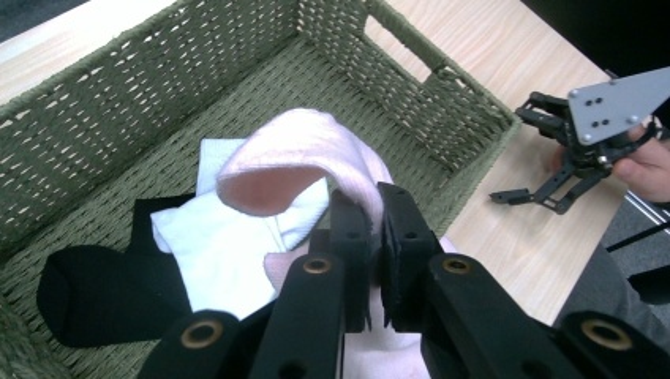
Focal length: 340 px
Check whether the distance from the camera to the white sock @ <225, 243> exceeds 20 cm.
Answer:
yes
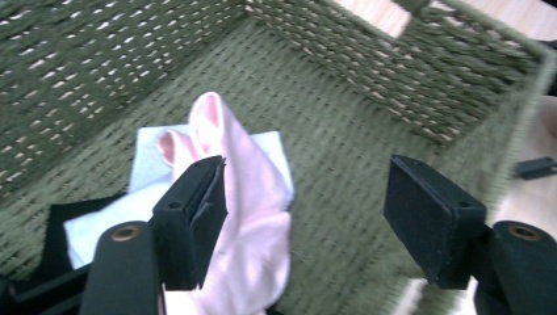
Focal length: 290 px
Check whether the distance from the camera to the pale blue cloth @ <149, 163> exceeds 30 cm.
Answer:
no
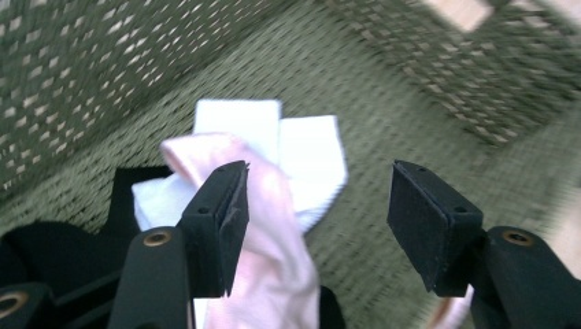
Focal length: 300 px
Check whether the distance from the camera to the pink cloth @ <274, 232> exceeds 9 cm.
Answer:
yes
